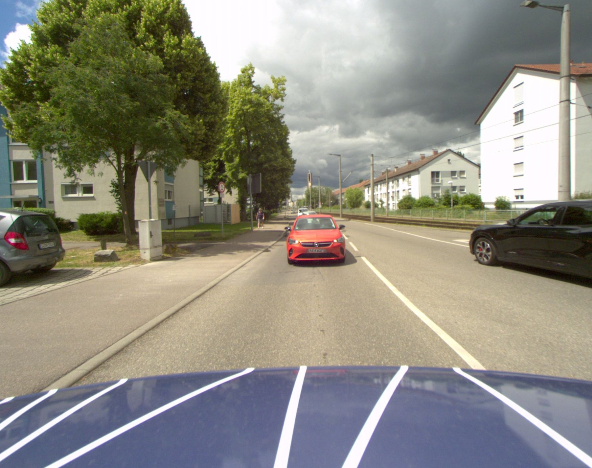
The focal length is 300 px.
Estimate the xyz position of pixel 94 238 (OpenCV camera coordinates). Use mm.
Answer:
(-11129, 203, 17005)

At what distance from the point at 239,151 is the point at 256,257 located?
2270 cm

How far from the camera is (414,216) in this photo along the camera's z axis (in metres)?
37.1

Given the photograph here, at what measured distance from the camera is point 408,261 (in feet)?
29.8

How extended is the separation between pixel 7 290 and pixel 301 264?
687 centimetres

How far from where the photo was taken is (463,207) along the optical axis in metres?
31.6

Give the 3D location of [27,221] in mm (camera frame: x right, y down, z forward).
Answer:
(-5889, -286, 6744)

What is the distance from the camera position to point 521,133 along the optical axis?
29.8 m

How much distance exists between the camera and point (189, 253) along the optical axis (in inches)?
463

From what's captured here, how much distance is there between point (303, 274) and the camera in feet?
25.8

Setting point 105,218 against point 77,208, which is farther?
point 77,208

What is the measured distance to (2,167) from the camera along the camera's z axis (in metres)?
20.4

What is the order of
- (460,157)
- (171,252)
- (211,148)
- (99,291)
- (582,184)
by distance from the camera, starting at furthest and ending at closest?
(460,157) > (582,184) > (211,148) > (171,252) > (99,291)

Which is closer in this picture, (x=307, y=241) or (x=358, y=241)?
(x=307, y=241)

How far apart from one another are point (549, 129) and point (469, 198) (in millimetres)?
11283

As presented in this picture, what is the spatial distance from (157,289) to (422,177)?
54.3 meters

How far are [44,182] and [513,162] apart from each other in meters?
42.2

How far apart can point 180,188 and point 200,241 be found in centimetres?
1102

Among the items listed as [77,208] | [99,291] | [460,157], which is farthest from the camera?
[460,157]

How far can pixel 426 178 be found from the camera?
5291 cm

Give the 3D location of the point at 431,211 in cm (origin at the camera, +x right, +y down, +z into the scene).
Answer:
(1754, -292, 3800)

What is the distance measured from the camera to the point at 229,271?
8602 millimetres

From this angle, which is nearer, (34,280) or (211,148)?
(34,280)
